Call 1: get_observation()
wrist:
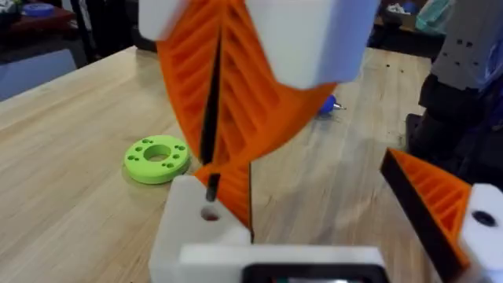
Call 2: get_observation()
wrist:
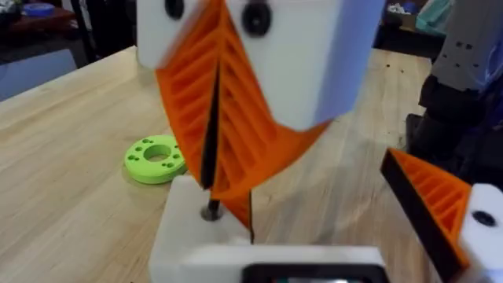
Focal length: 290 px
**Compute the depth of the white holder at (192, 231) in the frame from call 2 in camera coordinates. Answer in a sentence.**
The estimated depth of the white holder at (192, 231) in the frame from call 2 from the camera is 12.2cm.

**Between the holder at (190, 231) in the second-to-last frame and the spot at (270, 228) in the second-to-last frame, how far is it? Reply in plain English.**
Straight-line distance, the spot at (270, 228) in the second-to-last frame to the holder at (190, 231) in the second-to-last frame: 25.3cm.

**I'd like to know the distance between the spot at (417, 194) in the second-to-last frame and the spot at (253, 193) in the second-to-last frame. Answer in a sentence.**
The distance from the spot at (417, 194) in the second-to-last frame to the spot at (253, 193) in the second-to-last frame is 26.0cm.

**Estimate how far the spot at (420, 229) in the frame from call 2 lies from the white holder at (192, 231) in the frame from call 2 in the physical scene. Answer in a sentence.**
Measured point to point, the white holder at (192, 231) in the frame from call 2 and the spot at (420, 229) in the frame from call 2 are 11.9cm apart.

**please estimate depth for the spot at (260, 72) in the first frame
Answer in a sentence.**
The depth of the spot at (260, 72) in the first frame is 11.2cm.

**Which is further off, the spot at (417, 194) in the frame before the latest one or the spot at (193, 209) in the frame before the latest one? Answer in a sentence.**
Given the spot at (417, 194) in the frame before the latest one and the spot at (193, 209) in the frame before the latest one, the farther one from the lens is the spot at (417, 194) in the frame before the latest one.

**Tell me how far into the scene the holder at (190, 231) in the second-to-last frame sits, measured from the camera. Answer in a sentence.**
The distance from the camera to the holder at (190, 231) in the second-to-last frame is 10.1cm.

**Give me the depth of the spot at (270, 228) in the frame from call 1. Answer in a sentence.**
The camera sees the spot at (270, 228) in the frame from call 1 at a depth of 34.0cm.

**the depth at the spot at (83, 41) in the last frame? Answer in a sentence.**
The camera's distance to the spot at (83, 41) in the last frame comes out to 232.9cm.

